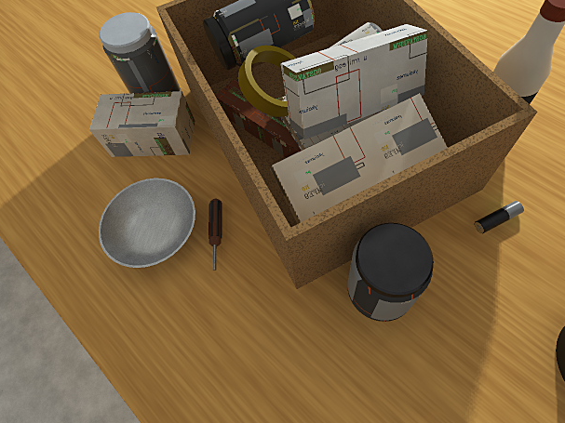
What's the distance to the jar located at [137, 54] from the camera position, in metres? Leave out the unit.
0.565
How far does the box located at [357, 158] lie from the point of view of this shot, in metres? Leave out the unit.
0.480
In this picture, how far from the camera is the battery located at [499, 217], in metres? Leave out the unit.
0.534
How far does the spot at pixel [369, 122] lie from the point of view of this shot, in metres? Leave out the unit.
0.481
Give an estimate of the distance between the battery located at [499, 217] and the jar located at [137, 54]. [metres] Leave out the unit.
0.545
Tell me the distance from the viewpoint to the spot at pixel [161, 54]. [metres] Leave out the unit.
0.601
